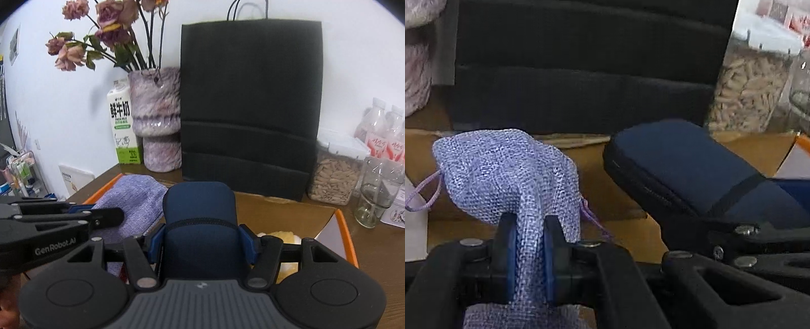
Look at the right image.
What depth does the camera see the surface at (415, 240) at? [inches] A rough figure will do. Around 9 inches.
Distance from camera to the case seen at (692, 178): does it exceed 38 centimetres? No
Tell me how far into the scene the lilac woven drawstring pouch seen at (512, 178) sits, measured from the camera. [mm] Close to 155 millimetres.
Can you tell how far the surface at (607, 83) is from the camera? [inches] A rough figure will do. About 15 inches.
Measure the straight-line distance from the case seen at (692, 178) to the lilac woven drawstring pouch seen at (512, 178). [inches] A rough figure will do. Somewhere around 3 inches.
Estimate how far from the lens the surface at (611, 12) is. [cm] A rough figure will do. About 35 centimetres from the camera.
